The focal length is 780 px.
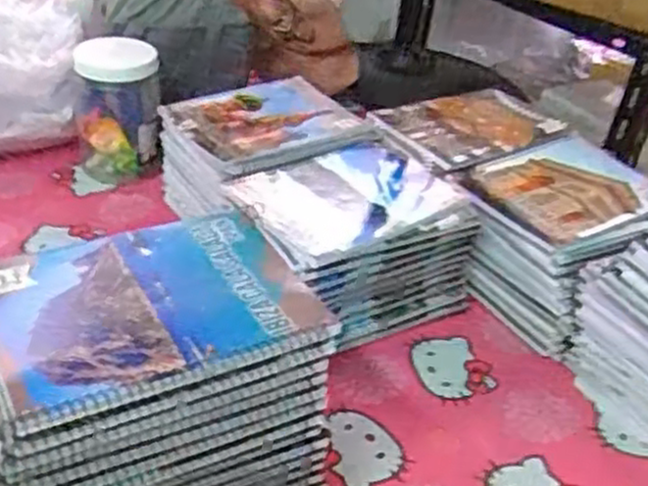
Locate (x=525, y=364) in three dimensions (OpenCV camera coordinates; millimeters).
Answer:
(190, 115, 750)

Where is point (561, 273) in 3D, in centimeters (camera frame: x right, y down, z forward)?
(21.7, 2.8, 73.0)

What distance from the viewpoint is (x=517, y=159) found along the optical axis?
0.848 meters

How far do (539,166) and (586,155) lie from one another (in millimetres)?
62

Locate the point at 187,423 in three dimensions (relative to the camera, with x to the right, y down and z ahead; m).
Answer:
(-0.082, 0.108, 0.467)

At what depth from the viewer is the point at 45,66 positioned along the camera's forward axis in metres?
0.844

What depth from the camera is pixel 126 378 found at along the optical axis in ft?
1.438

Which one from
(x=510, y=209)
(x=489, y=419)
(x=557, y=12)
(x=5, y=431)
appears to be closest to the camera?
(x=5, y=431)

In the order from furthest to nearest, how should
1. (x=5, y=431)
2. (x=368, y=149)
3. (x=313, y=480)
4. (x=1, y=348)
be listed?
(x=368, y=149) > (x=313, y=480) > (x=1, y=348) > (x=5, y=431)

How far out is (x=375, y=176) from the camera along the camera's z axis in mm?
797

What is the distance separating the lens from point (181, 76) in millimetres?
1061

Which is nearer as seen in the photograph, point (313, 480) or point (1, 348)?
point (1, 348)

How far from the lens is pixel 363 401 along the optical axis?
695 millimetres

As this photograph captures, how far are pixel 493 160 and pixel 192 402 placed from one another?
499 millimetres

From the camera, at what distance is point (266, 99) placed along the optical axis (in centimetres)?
92.5

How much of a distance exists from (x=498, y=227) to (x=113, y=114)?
1.553 feet

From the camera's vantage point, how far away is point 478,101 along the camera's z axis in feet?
3.197

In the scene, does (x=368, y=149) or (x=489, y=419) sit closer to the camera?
(x=489, y=419)

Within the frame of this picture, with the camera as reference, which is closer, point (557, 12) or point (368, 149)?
point (368, 149)

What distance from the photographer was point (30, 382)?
17.07 inches

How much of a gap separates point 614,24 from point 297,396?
82.9 cm

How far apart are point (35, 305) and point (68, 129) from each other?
1.598ft

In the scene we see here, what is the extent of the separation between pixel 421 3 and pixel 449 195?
29.02 inches
